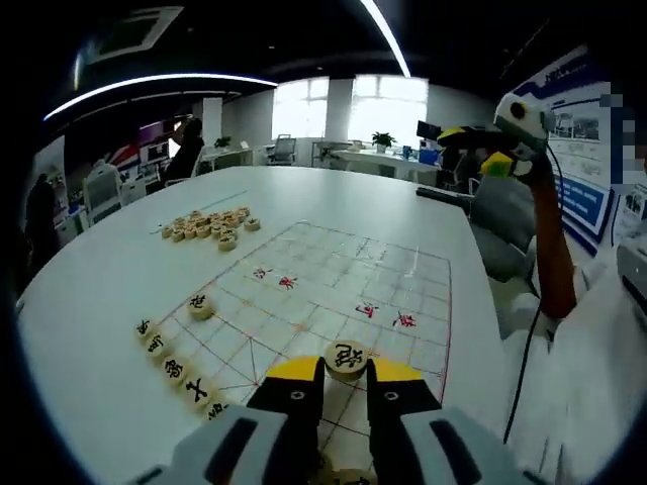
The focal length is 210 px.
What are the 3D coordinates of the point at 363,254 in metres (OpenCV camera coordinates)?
(0.032, -0.010, 0.277)

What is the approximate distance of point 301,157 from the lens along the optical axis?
15.627 ft

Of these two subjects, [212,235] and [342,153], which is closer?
[212,235]

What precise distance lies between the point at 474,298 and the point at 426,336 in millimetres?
97

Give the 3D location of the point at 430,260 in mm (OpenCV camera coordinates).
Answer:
(125, -2, 275)

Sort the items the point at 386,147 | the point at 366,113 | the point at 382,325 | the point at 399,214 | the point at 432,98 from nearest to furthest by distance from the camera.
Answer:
1. the point at 382,325
2. the point at 399,214
3. the point at 386,147
4. the point at 432,98
5. the point at 366,113

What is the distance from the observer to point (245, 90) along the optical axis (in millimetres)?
4125

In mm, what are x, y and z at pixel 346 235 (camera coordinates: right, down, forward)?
(12, -39, 320)

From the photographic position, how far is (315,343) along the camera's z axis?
158mm

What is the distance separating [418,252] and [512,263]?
2.671 ft

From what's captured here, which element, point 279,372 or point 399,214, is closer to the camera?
point 279,372

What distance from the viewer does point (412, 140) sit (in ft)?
12.443

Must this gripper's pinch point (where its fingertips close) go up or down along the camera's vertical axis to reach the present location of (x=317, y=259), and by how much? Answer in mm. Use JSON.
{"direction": "up", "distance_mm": 54}

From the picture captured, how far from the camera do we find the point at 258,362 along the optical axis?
5.40 inches

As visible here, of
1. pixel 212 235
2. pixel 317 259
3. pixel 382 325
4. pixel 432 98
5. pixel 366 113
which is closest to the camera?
pixel 382 325

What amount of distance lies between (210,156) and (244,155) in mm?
666

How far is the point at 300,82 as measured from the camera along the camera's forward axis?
3.931 metres

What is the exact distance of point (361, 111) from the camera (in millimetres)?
3881

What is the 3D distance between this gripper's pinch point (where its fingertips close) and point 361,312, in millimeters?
69

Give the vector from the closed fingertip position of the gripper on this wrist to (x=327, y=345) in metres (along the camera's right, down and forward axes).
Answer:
(-0.006, 0.014, 0.032)

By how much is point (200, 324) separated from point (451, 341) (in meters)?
0.224

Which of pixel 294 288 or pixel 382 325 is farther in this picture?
pixel 294 288

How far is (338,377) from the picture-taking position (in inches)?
4.36

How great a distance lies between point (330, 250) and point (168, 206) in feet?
1.724

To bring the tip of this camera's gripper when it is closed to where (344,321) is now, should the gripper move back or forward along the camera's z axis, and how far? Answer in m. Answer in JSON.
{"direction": "forward", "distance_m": 0.055}

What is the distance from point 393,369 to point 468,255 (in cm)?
28.3

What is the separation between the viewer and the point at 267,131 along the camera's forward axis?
4821 millimetres
